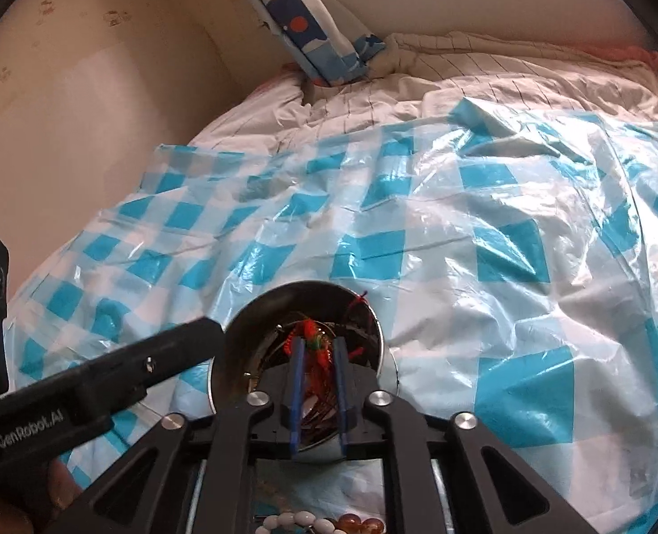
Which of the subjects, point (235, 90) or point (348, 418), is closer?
point (348, 418)

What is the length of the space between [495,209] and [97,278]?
483 mm

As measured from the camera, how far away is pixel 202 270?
0.314 meters

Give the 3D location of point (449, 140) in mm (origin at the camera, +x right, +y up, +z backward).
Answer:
(161, 170, -316)

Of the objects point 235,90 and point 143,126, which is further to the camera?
point 235,90

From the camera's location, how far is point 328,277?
0.695 feet

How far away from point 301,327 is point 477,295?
0.112 metres

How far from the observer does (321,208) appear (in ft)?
1.028

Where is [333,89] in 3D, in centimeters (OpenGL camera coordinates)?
(1.6, 51.1, -67.2)

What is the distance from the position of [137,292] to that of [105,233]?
164 mm

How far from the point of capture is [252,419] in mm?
67

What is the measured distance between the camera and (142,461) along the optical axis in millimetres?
45

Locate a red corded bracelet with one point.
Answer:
[314, 333]

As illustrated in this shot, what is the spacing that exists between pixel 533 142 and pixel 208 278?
0.420 meters

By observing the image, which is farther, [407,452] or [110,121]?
[110,121]

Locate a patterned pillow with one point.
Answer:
(314, 38)

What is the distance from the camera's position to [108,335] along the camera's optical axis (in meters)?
0.247

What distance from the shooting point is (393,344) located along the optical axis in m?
0.161

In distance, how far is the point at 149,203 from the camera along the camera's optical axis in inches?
16.09
